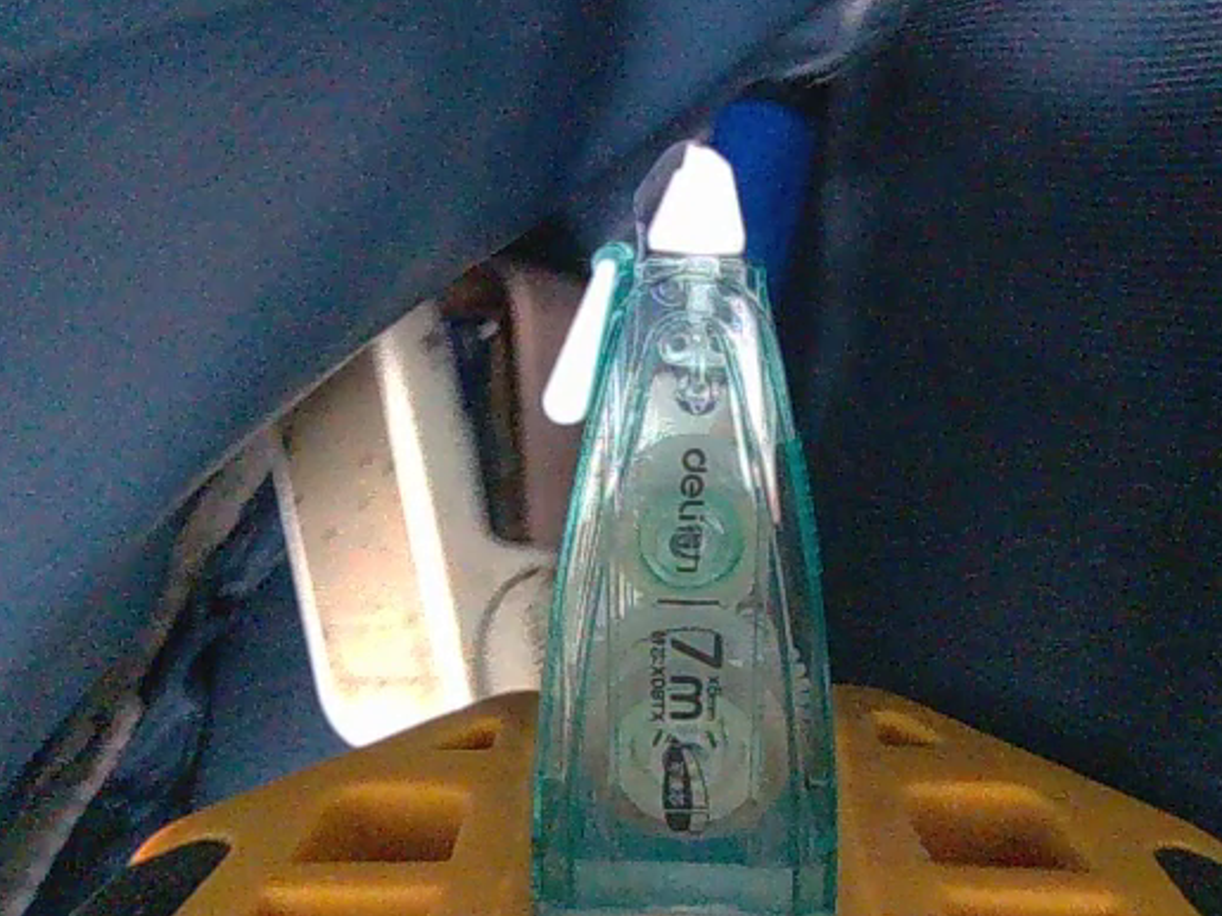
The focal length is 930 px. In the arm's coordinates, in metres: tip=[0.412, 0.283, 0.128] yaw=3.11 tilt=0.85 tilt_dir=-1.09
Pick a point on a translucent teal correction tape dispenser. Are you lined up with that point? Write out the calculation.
Translucent teal correction tape dispenser: at (686, 625)
Spot straight below the gripper: (705, 760)
Offset right in the picture ≈ 0.008 m (as if seen from straight overhead; perspective puts the point's pixel left of the landing spot)
Offset up in the picture ≈ 0.013 m
Picture right, in the arm's axes = (cos(yaw), sin(yaw)) = (cos(3.11), sin(3.11)) = (-1.000, 0.032)
Picture up, in the arm's axes = (-sin(yaw), cos(yaw)) = (-0.032, -1.000)
Move = offset right × picture right + offset up × picture up = 0.008 × (-1.000, 0.032) + 0.013 × (-0.032, -1.000) = (-0.008, -0.013) m
Goal = tip + move = (0.412, 0.283) + (-0.008, -0.013) = (0.404, 0.270) m
Distance to move = √((-0.008)² + (-0.013)²) = 0.015 m
Lined up (within 0.02 m)? 0.015 < 0.02, so yes
